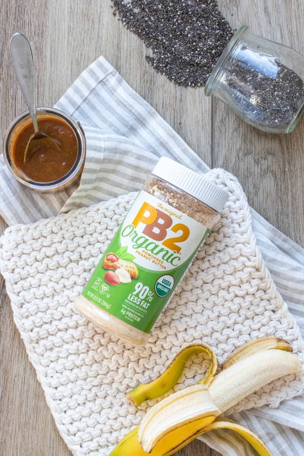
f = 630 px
The distance between the lens and the white plastic cap at column 191, row 183 is 53.2 cm.
The metal spoon at column 27, row 90 has a depth from the camera of 57.2 cm.
A ruler laid along the white plastic cap at column 191, row 183 would read about 6.7 cm.
